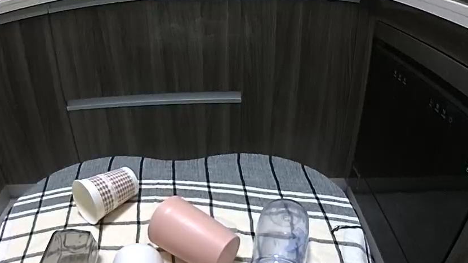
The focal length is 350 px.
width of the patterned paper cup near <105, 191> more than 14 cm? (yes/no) no
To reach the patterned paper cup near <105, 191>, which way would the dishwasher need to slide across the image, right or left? left
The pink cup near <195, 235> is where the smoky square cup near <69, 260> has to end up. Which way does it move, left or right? right
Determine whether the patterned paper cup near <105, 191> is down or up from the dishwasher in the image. down
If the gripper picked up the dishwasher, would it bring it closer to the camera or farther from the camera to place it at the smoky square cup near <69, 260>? closer
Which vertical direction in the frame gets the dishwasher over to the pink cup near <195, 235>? down
